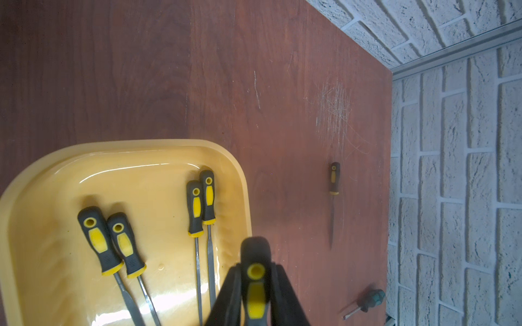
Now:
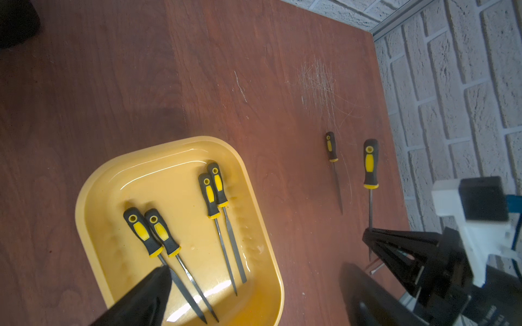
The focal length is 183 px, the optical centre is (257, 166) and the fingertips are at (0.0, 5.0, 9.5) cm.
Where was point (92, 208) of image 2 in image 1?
[31, 205]
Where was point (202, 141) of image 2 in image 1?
[203, 146]
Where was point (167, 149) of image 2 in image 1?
[156, 146]
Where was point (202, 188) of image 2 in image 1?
[188, 198]
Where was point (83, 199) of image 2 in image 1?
[15, 195]
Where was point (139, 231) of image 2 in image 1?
[95, 240]
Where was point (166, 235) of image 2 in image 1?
[130, 250]
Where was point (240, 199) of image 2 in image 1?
[230, 220]
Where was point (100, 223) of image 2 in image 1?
[42, 222]
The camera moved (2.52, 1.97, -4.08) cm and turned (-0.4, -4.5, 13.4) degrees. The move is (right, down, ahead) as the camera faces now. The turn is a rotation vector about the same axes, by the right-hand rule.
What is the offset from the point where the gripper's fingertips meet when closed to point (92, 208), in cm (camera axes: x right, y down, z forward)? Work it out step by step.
In image 1: (31, 205)
Lens distortion: small
Corrected for the turn = (31, 205) rotated by (0.4, 4.5, -13.4) degrees = (78, 246)
Disparity in y = 246 − 208 = 38 px
Pixels from centre = 246 − 166 = 80 px
Depth = (focal length × move down − pixels from centre × move ahead) / disparity = (183 × 1.97 − 80 × (-4.08)) / 38 = (360.51 − (-326.4)) / 38 = 686.91 / 38 = 18.1 cm
Right of the camera ≈ -16.4 cm
Down from the camera ≈ 3.9 cm
From the fingertips = (right, down, depth) − fingertips = (-16.4, 3.9, 18.1) − (0.0, 5.0, 9.5) = (-16.4, -1.1, 8.6) cm
Between the fingers? no
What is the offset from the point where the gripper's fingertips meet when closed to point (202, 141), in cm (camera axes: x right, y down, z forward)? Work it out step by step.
In image 1: (203, 146)
Lens distortion: small
Corrected for the turn = (203, 146) rotated by (0.4, 4.5, -13.4) degrees = (215, 156)
Disparity in y = 156 − 141 = 15 px
Pixels from centre = 156 − 166 = -10 px
Depth = (focal length × move down − pixels from centre × move ahead) / disparity = (183 × 1.97 − (-10) × (-4.08)) / 15 = (360.51 − 40.8) / 15 = 319.71 / 15 = 21.3 cm
Right of the camera = (x − centre x) × depth / focal length = (202 − 257) × 21.3 / 183 = -6.4 cm
Down from the camera = (y − centre y) × depth / focal length = (141 − 166) × 21.3 / 183 = -2.9 cm
From the fingertips = (right, down, depth) − fingertips = (-6.4, -2.9, 21.3) − (0.0, 5.0, 9.5) = (-6.4, -7.9, 11.8) cm
Between the fingers? no
